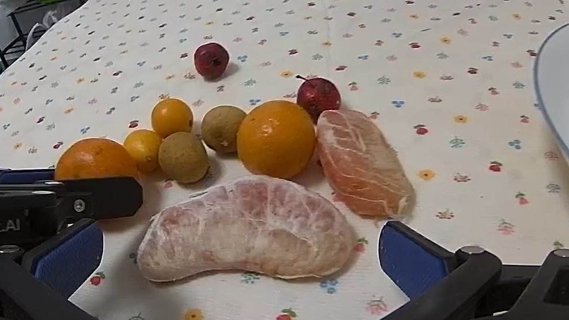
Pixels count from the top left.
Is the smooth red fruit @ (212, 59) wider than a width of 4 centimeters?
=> no
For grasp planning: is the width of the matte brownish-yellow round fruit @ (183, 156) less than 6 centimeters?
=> yes
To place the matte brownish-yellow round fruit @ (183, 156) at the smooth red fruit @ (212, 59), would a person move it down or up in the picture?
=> up
